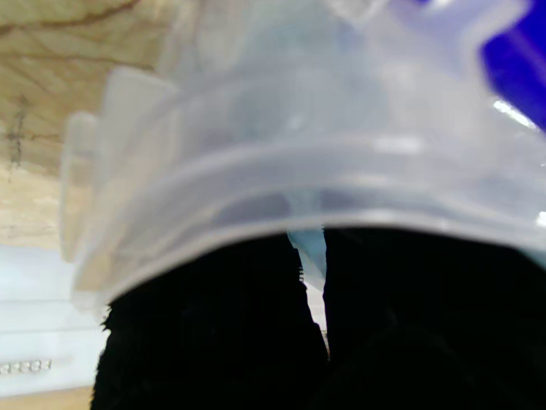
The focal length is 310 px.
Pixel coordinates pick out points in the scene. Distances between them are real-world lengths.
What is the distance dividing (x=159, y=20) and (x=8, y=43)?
0.04 metres

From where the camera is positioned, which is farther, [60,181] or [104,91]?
[60,181]

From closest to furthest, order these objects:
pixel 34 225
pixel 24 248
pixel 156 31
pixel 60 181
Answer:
1. pixel 156 31
2. pixel 60 181
3. pixel 34 225
4. pixel 24 248

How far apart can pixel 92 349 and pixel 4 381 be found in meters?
0.07

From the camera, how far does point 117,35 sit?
0.283 ft

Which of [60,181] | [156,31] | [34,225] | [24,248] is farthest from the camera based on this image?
[24,248]

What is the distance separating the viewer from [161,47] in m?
0.09

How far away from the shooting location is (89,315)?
12.05 inches

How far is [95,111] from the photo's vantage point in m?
0.11

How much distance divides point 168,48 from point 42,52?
3.8 centimetres

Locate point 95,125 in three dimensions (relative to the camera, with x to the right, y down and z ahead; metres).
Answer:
(-0.067, -0.030, 0.118)

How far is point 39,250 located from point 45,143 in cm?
20.6

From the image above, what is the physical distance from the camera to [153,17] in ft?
0.27

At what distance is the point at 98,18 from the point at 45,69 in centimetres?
3.0

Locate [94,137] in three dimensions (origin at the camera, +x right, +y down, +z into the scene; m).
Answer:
(-0.071, -0.027, 0.124)

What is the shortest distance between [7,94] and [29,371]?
273 millimetres

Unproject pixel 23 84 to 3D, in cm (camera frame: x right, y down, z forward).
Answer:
(-8.2, -4.0, 10.2)

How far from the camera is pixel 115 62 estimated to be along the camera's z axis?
0.309 ft

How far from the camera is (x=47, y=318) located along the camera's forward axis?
11.32 inches

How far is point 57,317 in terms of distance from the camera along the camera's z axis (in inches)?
11.47

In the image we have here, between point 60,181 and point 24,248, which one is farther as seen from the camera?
point 24,248

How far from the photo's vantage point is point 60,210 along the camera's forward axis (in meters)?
0.20

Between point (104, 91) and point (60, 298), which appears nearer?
point (104, 91)
